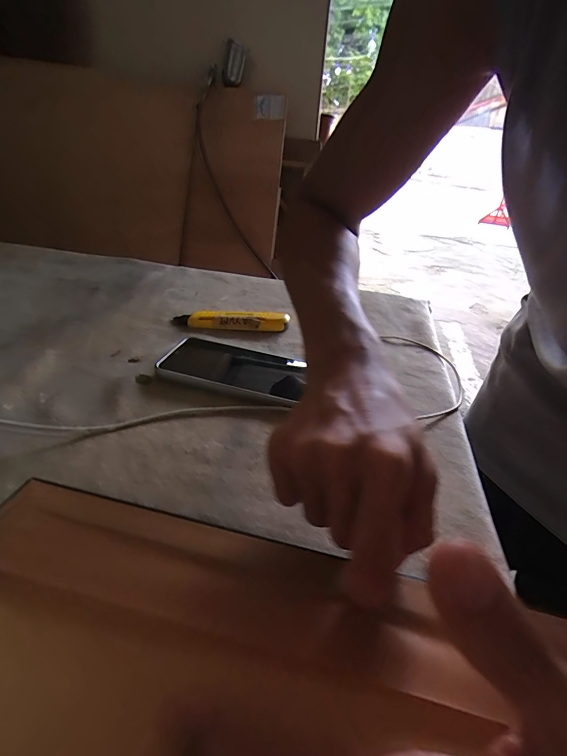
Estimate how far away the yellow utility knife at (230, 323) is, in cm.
45.0
